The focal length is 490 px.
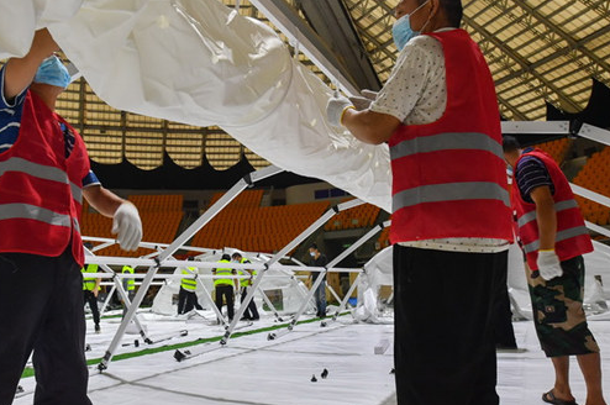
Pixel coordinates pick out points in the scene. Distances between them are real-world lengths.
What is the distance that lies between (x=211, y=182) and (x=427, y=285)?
26382mm

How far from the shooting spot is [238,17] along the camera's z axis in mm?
2030

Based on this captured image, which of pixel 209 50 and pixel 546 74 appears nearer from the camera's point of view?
pixel 209 50

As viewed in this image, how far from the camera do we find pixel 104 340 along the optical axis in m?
6.68

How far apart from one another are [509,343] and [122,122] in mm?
19822

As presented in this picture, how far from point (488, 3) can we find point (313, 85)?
1590 cm

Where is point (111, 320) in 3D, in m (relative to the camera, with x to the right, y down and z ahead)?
(-4.17, 2.54, 10.21)

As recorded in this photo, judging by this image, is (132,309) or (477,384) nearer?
(477,384)

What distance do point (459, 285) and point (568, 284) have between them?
177 centimetres

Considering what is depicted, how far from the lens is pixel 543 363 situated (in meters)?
4.52

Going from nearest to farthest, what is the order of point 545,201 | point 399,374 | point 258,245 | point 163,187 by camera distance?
point 399,374, point 545,201, point 258,245, point 163,187

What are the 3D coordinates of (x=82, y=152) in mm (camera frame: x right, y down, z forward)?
(-848, -190, 1798)

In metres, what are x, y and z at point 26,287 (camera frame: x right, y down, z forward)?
(-0.86, 0.26, 1.45)

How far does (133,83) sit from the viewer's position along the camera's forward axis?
5.04 ft

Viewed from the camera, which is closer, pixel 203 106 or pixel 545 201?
pixel 203 106

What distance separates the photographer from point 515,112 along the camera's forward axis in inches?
873

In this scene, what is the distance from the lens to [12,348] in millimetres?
1401

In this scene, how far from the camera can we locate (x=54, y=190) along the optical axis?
5.12 feet

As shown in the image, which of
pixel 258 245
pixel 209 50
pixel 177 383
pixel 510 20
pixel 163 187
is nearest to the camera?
pixel 209 50

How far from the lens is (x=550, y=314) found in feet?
9.45

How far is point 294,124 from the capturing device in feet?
8.20

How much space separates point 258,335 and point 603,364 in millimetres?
4352

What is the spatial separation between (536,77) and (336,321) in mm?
14202
